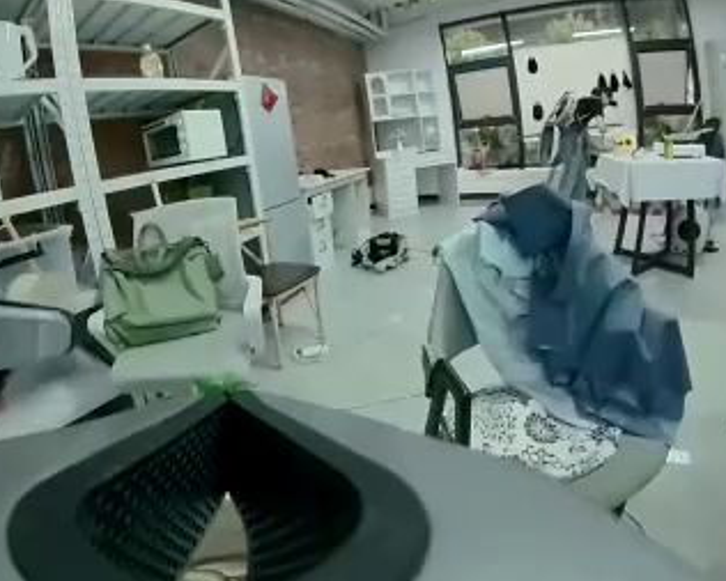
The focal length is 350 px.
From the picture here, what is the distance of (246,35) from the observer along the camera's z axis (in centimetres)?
238.8

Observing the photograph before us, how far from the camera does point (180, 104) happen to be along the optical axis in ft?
5.390

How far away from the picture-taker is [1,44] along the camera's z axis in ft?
1.814

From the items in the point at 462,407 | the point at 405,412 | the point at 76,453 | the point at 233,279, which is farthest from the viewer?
the point at 405,412

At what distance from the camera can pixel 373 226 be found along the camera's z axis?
3.855m

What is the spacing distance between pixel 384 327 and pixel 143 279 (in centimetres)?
130.1

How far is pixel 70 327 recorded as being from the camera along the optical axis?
0.449 feet

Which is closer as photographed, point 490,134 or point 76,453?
point 76,453

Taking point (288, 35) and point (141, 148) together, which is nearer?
point (141, 148)

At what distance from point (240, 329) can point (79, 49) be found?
5.909ft

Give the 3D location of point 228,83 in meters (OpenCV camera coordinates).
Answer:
(-0.642, -1.076, 1.499)

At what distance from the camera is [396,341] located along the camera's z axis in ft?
6.147

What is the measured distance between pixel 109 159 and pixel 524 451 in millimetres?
2118

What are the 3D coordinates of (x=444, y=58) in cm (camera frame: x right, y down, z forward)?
(127.7, -297.3, 417.9)

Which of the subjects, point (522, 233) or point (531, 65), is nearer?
point (522, 233)

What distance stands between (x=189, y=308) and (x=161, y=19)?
1.520 m

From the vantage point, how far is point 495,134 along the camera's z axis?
14.833 ft

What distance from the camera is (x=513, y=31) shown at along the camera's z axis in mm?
3846

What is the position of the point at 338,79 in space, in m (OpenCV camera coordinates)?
(-0.157, -2.558, 3.825)

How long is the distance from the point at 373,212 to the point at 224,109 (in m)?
2.990

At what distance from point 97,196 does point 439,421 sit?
4.247 ft

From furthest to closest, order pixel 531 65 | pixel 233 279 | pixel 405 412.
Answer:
pixel 531 65 → pixel 405 412 → pixel 233 279

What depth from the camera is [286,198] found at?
2132 millimetres
